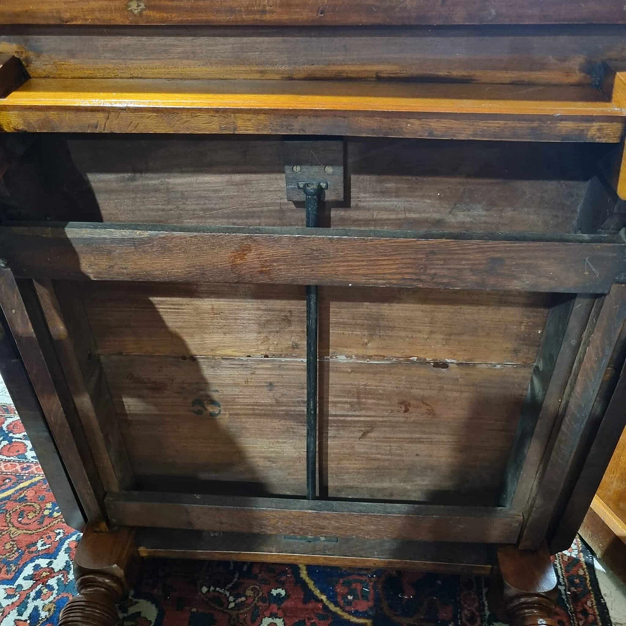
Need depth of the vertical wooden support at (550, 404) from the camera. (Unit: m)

1.138 m

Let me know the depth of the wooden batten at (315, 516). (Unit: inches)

49.7 in

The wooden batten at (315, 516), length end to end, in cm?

62.0 cm

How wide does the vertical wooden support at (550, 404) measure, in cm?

4.6 cm

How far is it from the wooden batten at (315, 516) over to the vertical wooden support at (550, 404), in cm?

38.4 cm

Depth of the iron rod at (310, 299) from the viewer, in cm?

110.5 cm

